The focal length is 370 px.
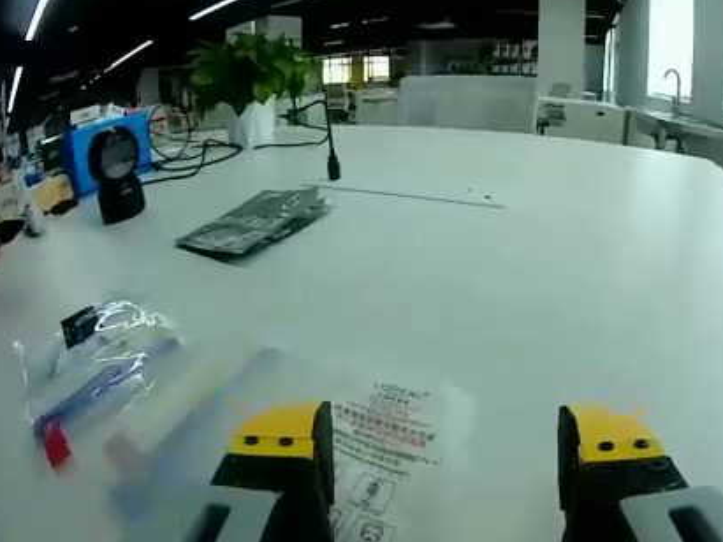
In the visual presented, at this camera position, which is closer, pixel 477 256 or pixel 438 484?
pixel 438 484

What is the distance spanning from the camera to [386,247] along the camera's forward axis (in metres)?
0.325

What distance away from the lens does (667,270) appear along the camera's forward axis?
231mm

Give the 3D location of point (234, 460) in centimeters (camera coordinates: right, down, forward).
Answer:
(-3.3, 4.5, 7.9)

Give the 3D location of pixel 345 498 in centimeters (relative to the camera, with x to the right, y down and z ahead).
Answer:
(-1.2, 8.8, 12.7)

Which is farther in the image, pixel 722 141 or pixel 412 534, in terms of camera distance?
pixel 722 141

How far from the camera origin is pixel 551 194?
0.416m

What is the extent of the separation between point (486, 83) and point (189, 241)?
37.12 inches

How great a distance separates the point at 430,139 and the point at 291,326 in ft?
2.239

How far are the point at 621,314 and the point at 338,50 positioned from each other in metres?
5.730

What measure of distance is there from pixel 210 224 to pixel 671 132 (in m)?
1.516

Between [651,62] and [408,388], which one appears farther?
[651,62]

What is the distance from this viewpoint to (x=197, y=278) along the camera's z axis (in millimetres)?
303

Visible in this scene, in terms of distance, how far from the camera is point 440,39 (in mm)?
4432

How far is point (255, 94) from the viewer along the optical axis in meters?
0.816

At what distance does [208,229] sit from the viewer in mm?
384

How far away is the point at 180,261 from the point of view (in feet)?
1.108

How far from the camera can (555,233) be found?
1.039 feet

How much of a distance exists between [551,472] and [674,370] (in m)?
0.101

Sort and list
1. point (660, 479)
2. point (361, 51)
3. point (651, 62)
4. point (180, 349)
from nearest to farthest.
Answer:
point (660, 479)
point (180, 349)
point (651, 62)
point (361, 51)

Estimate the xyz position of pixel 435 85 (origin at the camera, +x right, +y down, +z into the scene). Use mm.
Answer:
(206, -570, 1032)

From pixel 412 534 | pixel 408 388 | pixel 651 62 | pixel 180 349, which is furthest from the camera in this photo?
pixel 651 62

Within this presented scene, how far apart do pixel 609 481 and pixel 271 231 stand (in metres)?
0.338
